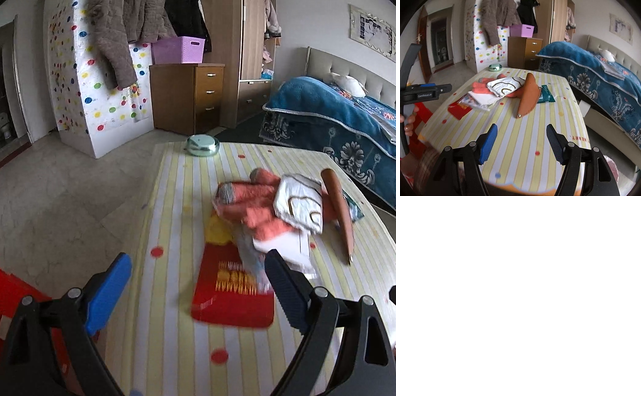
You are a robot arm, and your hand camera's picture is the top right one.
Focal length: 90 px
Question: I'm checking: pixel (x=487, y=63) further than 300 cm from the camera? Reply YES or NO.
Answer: NO.

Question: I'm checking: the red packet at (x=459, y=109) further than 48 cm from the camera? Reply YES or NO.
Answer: NO.

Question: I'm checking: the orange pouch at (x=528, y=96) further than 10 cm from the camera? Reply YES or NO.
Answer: YES.

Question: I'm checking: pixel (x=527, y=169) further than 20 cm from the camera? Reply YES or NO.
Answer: NO.

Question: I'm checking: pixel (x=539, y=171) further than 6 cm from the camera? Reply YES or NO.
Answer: YES.

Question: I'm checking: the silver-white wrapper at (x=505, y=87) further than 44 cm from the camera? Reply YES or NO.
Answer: NO.

